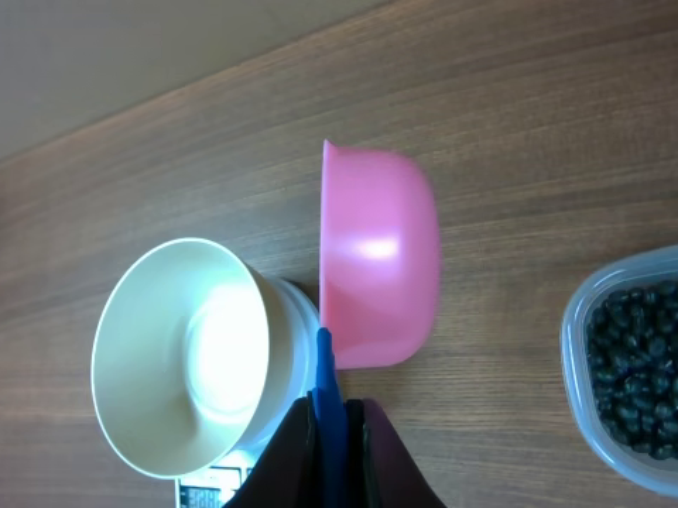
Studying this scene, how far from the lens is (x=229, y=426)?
35.8 cm

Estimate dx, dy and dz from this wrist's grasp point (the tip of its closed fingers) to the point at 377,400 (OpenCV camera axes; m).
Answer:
(0.030, 0.079, 0.261)

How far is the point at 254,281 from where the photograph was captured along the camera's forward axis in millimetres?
302

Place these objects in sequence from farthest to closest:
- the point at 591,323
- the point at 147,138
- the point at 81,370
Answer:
the point at 147,138 > the point at 81,370 > the point at 591,323

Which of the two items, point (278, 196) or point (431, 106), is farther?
point (278, 196)

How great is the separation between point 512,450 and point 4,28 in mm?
595

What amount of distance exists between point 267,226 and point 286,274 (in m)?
0.05

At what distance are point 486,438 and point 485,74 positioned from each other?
0.28 m

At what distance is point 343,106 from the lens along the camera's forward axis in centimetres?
43.2

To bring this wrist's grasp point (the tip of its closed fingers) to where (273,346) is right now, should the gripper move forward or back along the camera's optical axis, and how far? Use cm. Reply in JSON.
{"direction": "forward", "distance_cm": 20.1}

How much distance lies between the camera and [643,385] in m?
0.24

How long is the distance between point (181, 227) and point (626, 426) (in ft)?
1.40

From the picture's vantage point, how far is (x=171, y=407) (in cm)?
37.9

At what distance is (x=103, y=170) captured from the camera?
1.896ft

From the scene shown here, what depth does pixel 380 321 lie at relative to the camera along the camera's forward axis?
4.79 inches

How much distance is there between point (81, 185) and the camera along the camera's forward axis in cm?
59.2

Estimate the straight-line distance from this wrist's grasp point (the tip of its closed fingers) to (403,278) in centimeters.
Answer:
4.2

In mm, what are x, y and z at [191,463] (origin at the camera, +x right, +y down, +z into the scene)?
(-101, 144, 313)

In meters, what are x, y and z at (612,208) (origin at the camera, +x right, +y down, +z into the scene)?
(0.188, -0.032, 0.312)

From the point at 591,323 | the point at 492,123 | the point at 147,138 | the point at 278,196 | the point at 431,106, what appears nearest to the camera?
the point at 591,323

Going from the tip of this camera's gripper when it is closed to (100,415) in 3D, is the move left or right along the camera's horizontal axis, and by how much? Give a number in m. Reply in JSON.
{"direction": "left", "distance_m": 0.178}

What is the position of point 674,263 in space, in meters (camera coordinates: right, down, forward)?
(0.171, 0.005, 0.232)

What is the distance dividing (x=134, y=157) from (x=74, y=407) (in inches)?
11.68

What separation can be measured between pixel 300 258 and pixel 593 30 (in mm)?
297

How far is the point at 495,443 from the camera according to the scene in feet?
1.02

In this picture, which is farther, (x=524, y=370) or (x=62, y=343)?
(x=62, y=343)

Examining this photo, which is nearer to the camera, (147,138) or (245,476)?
(245,476)
